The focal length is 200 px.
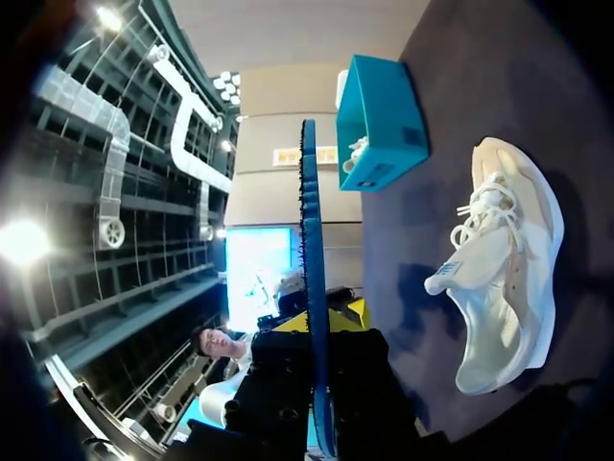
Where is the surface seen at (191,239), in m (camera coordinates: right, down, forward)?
(-4.198, 0.107, 5.618)

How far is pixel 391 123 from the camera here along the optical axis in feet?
1.157

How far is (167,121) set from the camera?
3.653 meters

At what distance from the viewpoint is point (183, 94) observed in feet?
10.888

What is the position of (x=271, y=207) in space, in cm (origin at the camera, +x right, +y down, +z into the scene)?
(-50.2, -29.4, 203.7)

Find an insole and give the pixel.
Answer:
(487, 343)

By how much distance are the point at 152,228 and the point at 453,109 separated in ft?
20.310

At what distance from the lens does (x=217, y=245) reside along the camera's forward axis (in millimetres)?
6394

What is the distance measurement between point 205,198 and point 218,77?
12.683 feet

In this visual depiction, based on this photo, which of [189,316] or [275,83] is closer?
[275,83]

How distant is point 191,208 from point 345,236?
5670mm

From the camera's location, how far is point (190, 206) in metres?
5.443

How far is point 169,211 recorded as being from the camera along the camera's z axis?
4.622 meters

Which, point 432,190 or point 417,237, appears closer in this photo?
point 432,190

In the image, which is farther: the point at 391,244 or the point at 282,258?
the point at 282,258

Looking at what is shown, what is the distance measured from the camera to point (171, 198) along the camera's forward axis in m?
4.671

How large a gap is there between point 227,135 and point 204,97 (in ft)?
5.359

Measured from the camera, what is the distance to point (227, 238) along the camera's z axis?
180.6 centimetres
